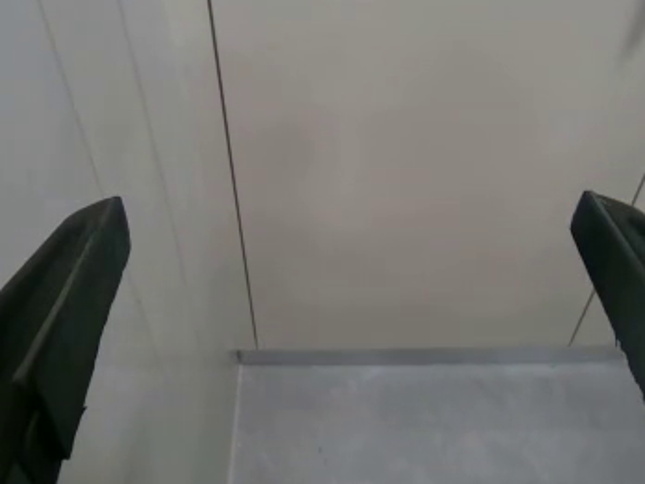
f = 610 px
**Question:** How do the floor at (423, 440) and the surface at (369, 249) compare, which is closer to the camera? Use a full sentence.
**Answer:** In this photo, of the floor at (423, 440) and the surface at (369, 249), the one closer to the camera is the surface at (369, 249).

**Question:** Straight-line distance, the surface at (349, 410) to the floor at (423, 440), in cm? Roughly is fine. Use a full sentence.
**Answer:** From the surface at (349, 410) to the floor at (423, 440) it is 10 cm.

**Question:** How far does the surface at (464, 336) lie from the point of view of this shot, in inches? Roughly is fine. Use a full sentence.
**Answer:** Seen from the camera, the surface at (464, 336) lies at a depth of 27 in.

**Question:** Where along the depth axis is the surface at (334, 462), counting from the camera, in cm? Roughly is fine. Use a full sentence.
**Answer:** The z-distance from the camera to the surface at (334, 462) is 71 cm.

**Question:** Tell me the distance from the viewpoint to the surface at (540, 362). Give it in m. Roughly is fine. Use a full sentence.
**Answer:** The range from the camera to the surface at (540, 362) is 0.81 m.

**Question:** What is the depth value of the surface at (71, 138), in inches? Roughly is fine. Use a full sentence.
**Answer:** The camera is separated from the surface at (71, 138) by 10 in.

